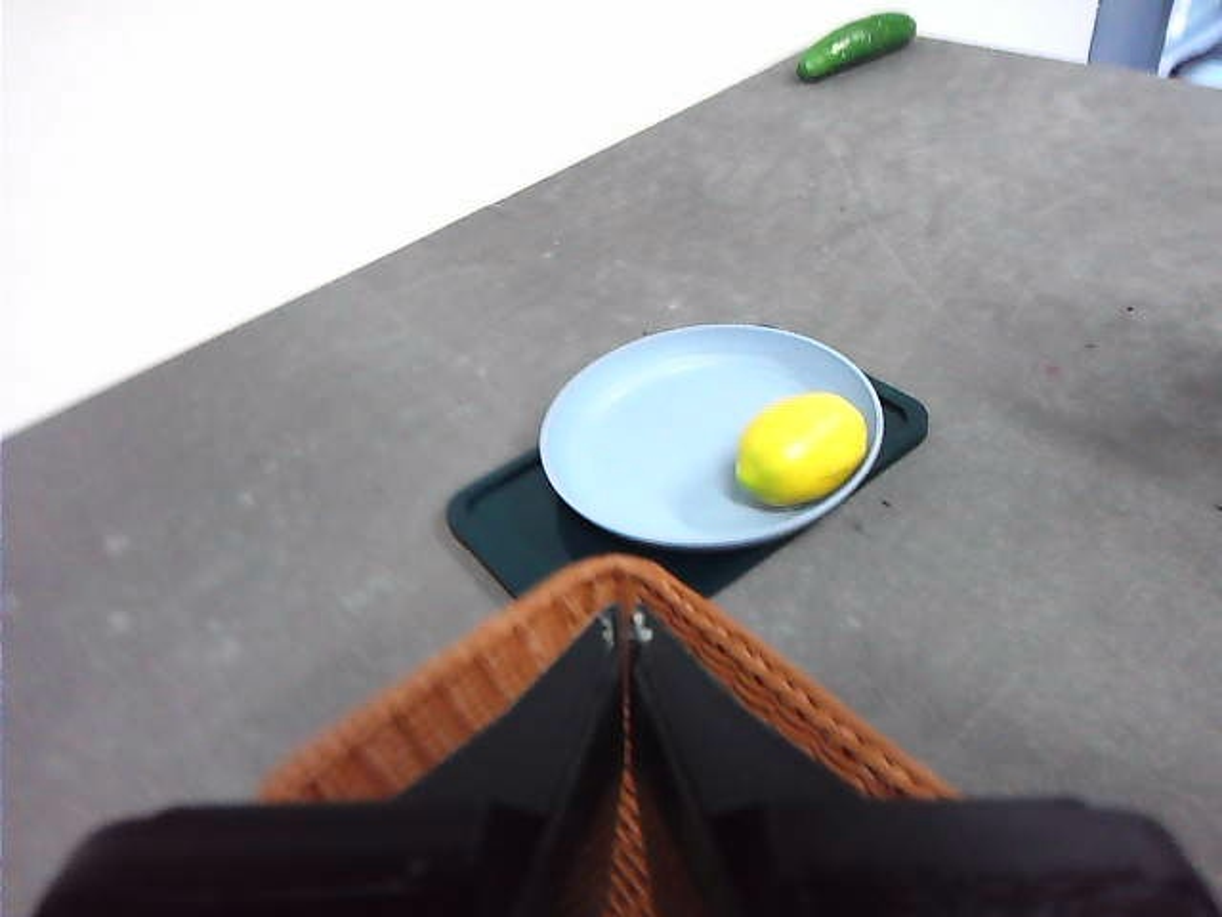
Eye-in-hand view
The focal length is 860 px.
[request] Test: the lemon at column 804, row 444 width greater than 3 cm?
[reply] Yes
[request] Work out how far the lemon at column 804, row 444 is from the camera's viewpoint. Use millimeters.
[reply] 458
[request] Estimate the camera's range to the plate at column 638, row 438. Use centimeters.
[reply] 55.7
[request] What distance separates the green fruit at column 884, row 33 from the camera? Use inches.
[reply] 38.9
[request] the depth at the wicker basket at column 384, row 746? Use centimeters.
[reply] 35.7
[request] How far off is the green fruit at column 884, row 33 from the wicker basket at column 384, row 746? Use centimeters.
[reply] 95.5
